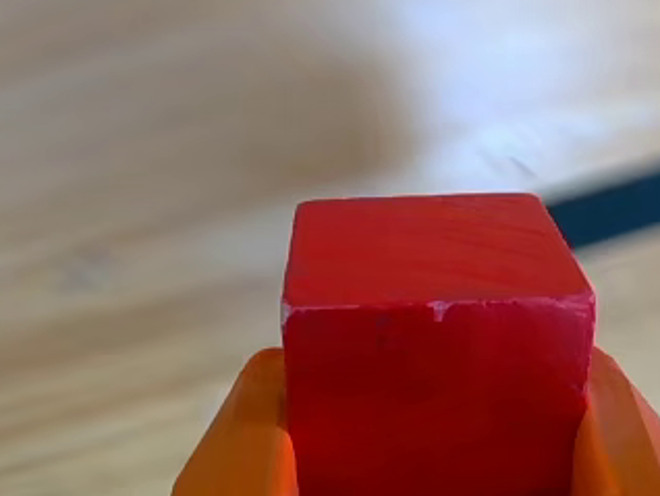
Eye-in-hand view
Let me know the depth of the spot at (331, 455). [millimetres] Approx. 116 millimetres
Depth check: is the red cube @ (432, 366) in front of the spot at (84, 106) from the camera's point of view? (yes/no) Yes
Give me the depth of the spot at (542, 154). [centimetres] Approx. 20.7 centimetres
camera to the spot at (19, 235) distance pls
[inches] Approx. 8.1 inches
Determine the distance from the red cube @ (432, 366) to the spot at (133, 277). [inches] Approx. 4.7 inches
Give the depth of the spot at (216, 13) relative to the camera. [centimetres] Approx. 19.1 centimetres
